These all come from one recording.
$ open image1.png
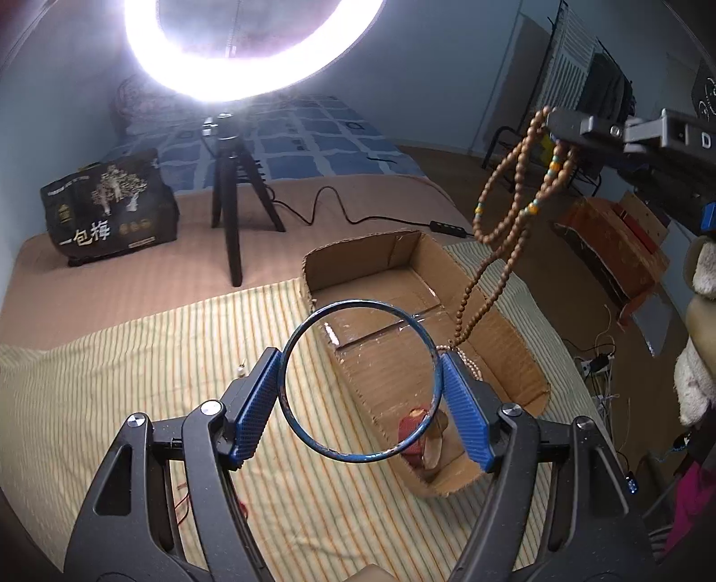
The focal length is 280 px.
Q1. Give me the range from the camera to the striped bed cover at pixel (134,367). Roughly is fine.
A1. ~22 cm

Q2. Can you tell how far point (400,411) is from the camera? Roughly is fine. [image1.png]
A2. ~25 cm

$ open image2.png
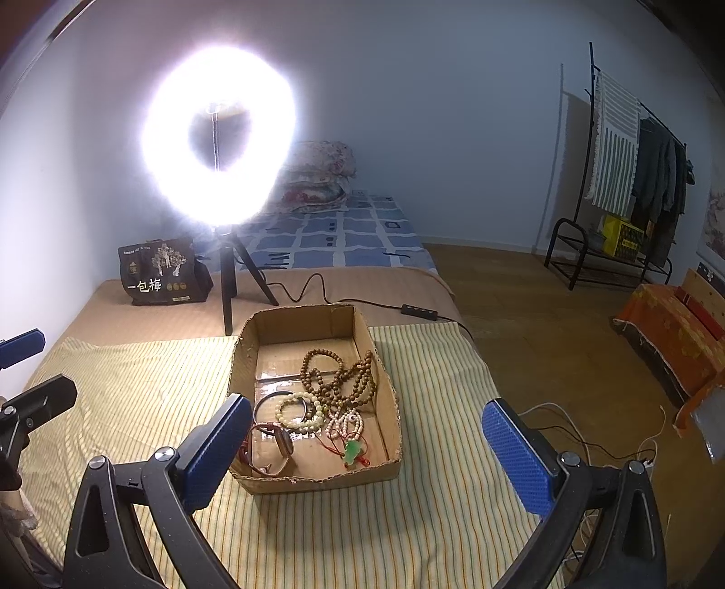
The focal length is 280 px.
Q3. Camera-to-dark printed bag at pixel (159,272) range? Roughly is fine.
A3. ~50 cm

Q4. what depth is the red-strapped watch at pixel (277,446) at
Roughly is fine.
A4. ~29 cm

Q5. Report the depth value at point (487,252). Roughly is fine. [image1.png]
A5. ~45 cm

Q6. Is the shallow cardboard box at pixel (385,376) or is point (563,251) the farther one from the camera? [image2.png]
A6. point (563,251)

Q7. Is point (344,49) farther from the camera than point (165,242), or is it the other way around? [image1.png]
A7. point (165,242)

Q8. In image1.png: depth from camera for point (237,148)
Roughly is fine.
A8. ~26 cm

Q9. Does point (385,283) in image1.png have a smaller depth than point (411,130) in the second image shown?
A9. yes

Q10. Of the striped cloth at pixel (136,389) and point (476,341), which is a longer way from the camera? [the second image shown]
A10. point (476,341)

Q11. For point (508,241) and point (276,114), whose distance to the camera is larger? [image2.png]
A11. point (508,241)

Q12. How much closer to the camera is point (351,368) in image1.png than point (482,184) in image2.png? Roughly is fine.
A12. 131 cm

